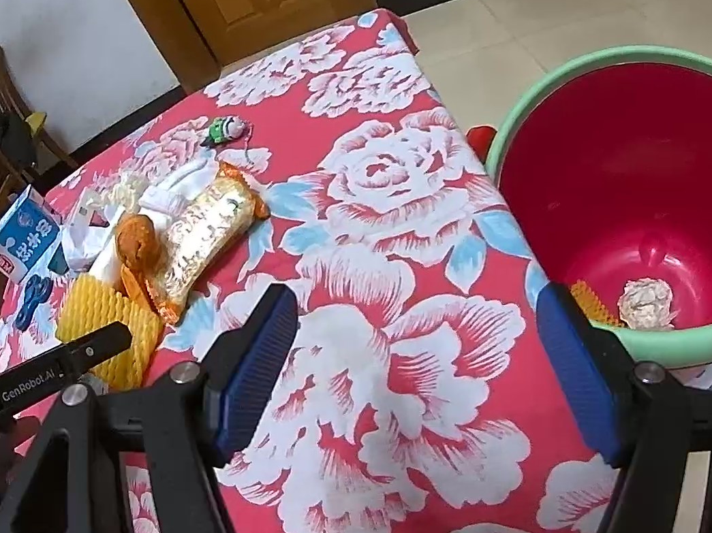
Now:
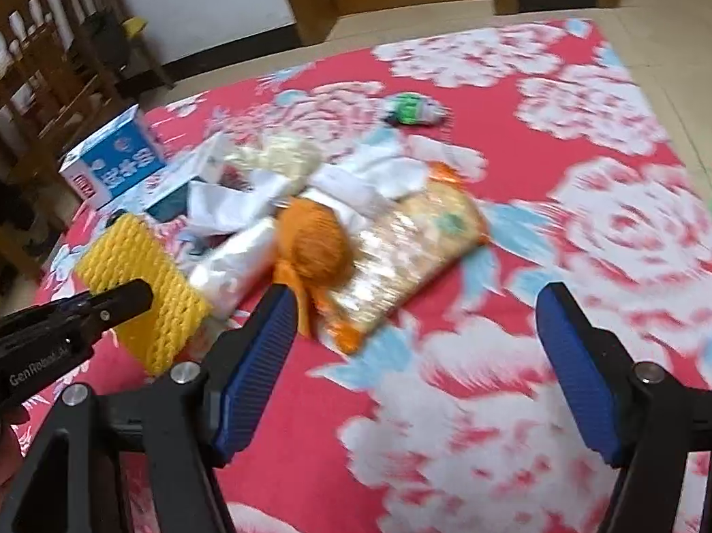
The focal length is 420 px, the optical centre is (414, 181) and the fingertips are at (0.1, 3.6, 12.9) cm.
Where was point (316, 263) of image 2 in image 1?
[131, 253]
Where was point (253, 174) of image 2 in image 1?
[104, 210]
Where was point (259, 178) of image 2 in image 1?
[109, 212]
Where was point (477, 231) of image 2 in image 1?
[252, 207]
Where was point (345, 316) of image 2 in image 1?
[166, 295]
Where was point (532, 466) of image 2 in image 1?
[303, 385]
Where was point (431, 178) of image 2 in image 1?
[218, 176]
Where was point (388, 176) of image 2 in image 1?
[193, 184]
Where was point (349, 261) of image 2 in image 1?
[163, 252]
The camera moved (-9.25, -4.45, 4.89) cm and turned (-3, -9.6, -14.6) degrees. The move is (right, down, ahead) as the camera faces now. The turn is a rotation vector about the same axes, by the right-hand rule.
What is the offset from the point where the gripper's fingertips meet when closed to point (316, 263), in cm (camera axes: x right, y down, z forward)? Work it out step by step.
Match in image 1: (131, 253)
Lens distortion: too large to triangulate
Depth by eye ≈ 18.4 cm
Right of the camera ≈ -4.5 cm
Down from the camera ≈ 3.7 cm
From the fingertips = (right, down, depth) - fingertips = (-4.5, 3.7, 18.4) - (0.1, 3.6, 12.9) = (-4.6, 0.1, 5.5) cm
If I closed now, would that point be between the fingertips? no
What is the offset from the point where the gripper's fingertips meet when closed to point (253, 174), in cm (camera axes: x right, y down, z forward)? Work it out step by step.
Match in image 1: (104, 210)
Lens distortion: too large to triangulate
Depth by eye ≈ 25.7 cm
Right of the camera ≈ -10.5 cm
Down from the camera ≈ -0.5 cm
From the fingertips = (right, down, depth) - fingertips = (-10.5, -0.5, 25.7) - (0.1, 3.6, 12.9) = (-10.6, -4.1, 12.8) cm
If I closed now, would that point be between the fingertips? no
